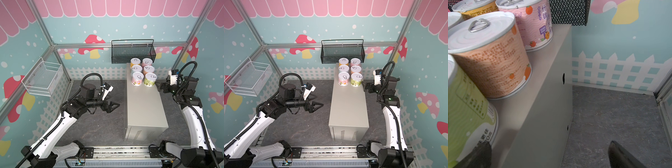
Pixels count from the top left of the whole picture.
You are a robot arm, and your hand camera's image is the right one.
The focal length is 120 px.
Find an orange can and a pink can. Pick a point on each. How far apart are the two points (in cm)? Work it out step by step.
Orange can: pixel (489, 59), depth ≈ 10.4 cm
Pink can: pixel (529, 16), depth ≈ 15.6 cm
Gap across the image ≈ 6.6 cm
Depth gap = 15.6 − 10.4 = 5.2 cm
Total distance = √(gap across the image² + depth gap²) = √(6.6² + 5.2²) = 8.4 cm
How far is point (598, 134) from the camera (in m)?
0.426
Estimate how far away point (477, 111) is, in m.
0.087
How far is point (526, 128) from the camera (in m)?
0.122
